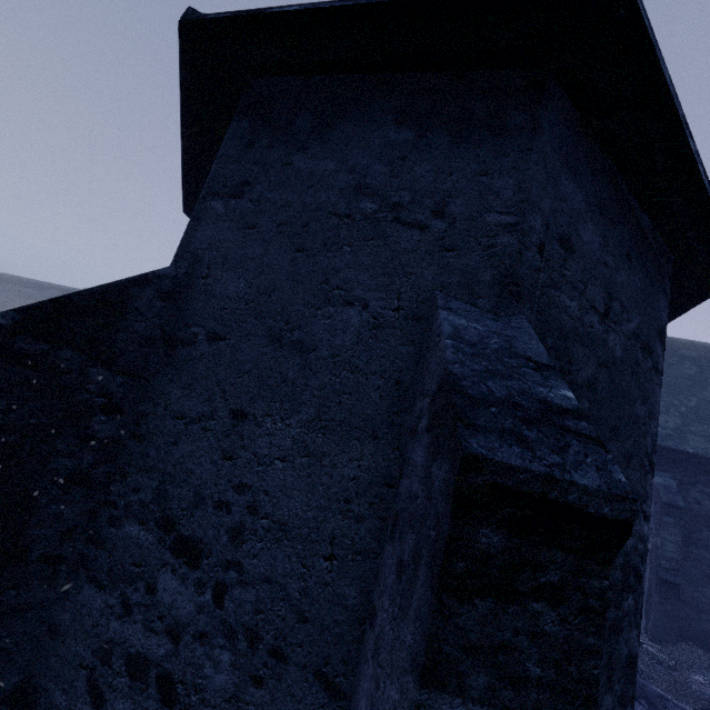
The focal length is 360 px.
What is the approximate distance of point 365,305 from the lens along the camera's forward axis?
278cm

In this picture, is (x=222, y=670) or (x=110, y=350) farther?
(x=110, y=350)

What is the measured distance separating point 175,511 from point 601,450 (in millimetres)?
2774

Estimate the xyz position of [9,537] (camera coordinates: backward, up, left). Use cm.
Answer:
(-244, -125, 237)

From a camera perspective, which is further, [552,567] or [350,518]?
[350,518]

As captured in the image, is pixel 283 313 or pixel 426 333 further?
pixel 283 313

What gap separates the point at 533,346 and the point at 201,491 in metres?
2.56

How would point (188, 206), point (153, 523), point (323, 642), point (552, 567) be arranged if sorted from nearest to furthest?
point (552, 567) < point (323, 642) < point (153, 523) < point (188, 206)

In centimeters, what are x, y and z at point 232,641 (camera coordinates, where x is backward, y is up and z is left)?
(-232, -187, 80)

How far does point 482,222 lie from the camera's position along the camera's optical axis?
2.75 m

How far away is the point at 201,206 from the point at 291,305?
1.54 m

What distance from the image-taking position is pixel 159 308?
3.07 meters

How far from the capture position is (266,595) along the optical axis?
7.74ft

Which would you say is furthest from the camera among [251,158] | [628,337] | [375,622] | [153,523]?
[628,337]

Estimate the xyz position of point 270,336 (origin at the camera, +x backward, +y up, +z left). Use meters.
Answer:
(-2.90, 0.16, 0.69)

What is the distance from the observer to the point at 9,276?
30.3 meters

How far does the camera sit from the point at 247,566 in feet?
8.00

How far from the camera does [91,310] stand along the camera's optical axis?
2694mm

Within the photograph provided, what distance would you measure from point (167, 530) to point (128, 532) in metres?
0.34

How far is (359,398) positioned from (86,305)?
2164 millimetres

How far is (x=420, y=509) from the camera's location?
5.71 ft

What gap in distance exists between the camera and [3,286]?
28539 millimetres

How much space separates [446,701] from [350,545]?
1.15 meters
